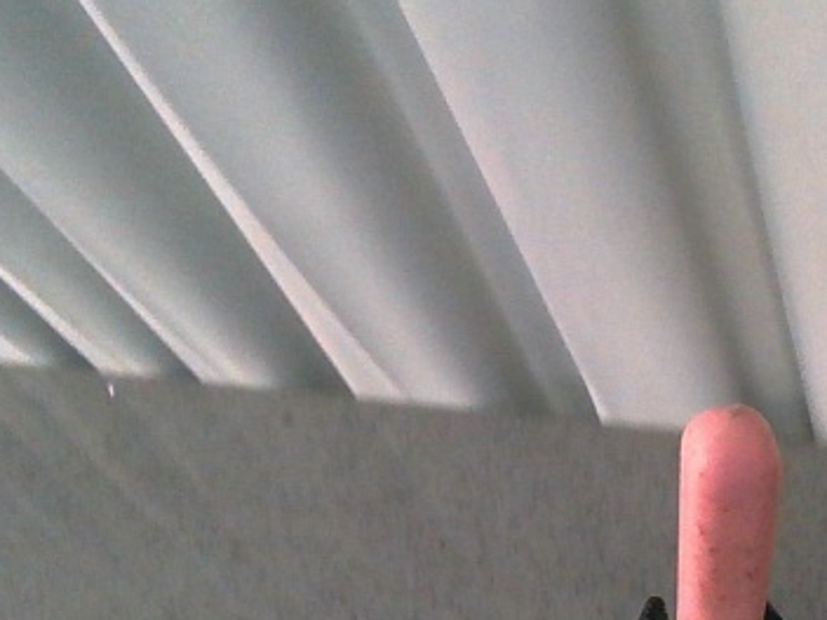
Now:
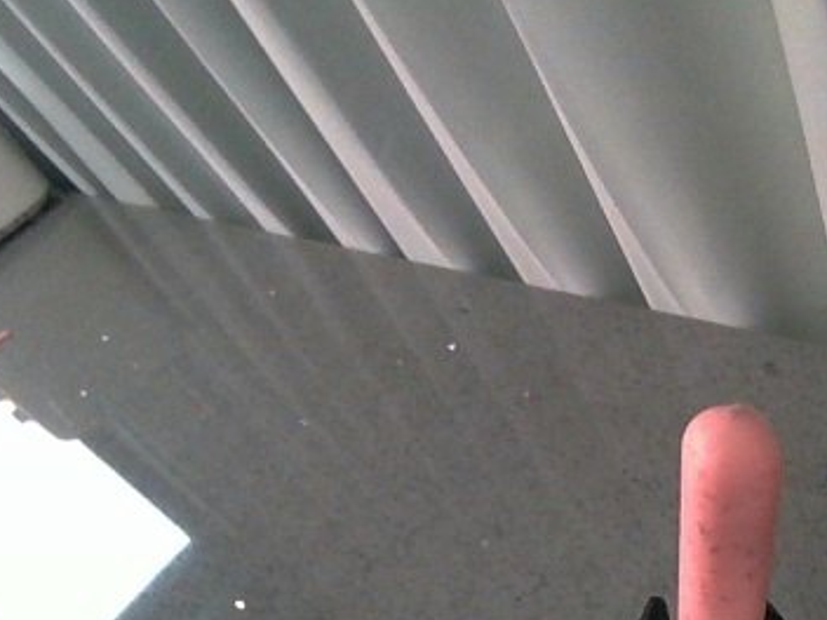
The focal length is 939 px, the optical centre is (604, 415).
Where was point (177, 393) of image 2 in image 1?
out of view
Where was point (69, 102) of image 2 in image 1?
out of view
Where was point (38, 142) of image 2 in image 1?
out of view
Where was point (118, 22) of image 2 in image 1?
out of view
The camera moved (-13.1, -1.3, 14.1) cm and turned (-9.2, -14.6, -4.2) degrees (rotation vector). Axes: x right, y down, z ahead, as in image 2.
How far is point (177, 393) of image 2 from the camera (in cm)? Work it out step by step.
Match in image 1: out of view, so can't triangulate
Depth ~ 87.4 cm
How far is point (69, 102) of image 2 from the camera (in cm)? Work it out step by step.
Match in image 1: out of view, so can't triangulate
Depth ~ 99.2 cm
